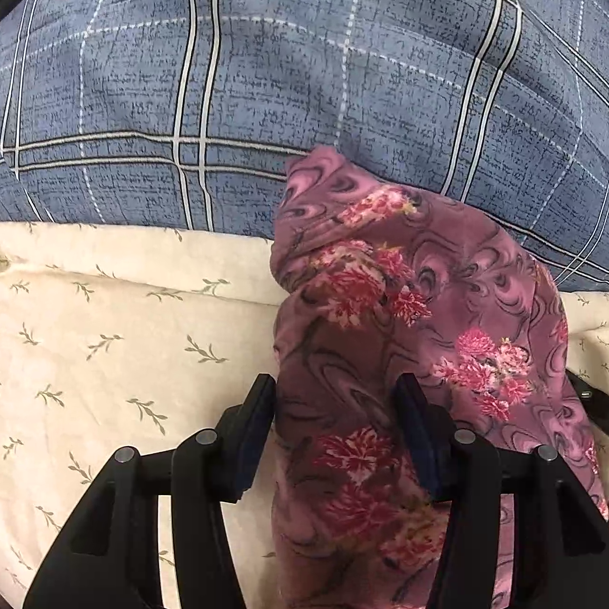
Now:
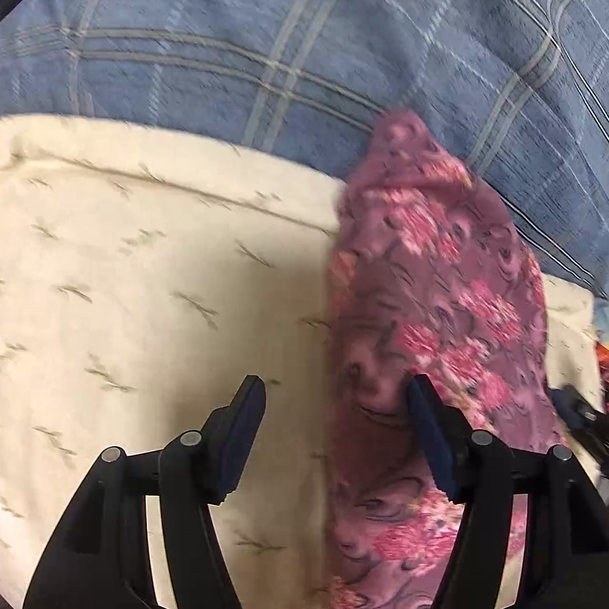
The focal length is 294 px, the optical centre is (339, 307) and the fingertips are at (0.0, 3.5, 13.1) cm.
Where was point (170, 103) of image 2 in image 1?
[106, 200]
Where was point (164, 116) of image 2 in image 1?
[107, 212]
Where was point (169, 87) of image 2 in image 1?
[99, 185]
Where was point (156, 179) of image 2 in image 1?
[113, 278]
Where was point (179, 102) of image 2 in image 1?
[113, 198]
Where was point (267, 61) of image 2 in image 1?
[172, 139]
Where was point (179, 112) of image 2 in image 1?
[117, 207]
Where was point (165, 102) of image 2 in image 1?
[101, 199]
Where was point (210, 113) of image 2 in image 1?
[143, 203]
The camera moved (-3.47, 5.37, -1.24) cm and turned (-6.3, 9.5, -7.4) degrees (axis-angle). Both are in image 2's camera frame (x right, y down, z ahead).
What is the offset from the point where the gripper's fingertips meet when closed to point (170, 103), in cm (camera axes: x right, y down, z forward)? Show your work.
Same point in image 1: (106, 200)
Lens distortion: too large to triangulate
Depth by eye ≈ 17.7 cm
Right of the camera ≈ -14.8 cm
Down from the camera ≈ -17.8 cm
Offset = (right, down, depth) - fingertips = (-14.8, -17.8, 17.7) - (0.0, 3.5, 13.1) = (-14.8, -21.3, 4.6) cm
Is that point where the fingertips would close? no
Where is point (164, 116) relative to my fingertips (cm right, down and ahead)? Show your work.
Same point in image 1: (107, 212)
Lens distortion: too large to triangulate
Depth by eye ≈ 18.5 cm
Right of the camera ≈ -15.6 cm
Down from the camera ≈ -17.1 cm
Offset = (right, down, depth) - fingertips = (-15.6, -17.1, 18.5) - (0.0, 3.5, 13.1) = (-15.6, -20.6, 5.4) cm
Is that point where the fingertips would close? no
